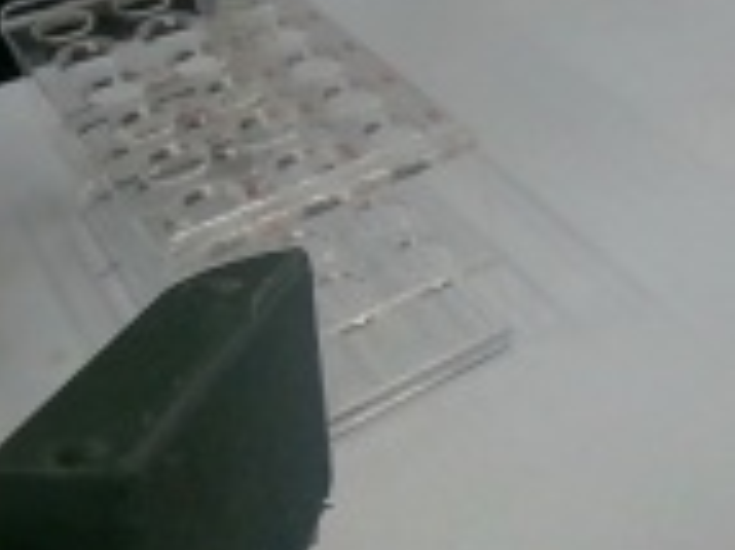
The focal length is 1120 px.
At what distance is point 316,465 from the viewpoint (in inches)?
3.90

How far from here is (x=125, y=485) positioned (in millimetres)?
72

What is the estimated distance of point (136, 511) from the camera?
72 mm

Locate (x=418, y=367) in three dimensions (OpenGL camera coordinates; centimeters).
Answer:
(1.5, -2.6, -31.8)

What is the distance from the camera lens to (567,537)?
26.3cm

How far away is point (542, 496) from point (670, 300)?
3.17 inches

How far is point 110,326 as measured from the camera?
36.4 cm

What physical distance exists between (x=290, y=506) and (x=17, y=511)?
0.082 feet

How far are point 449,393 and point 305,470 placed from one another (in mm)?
216

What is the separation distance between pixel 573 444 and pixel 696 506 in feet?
0.12

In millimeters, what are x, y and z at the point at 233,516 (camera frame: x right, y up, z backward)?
(-9, -18, -84)

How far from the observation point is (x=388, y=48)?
0.47m

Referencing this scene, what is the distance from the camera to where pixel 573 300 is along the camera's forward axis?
33.0 centimetres

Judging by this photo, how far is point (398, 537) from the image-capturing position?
275 millimetres

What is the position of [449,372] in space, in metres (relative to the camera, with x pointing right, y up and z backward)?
(0.024, -0.027, -0.315)

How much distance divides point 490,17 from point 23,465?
0.43 metres

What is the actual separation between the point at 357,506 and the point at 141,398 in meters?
0.21

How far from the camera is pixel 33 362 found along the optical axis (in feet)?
1.17
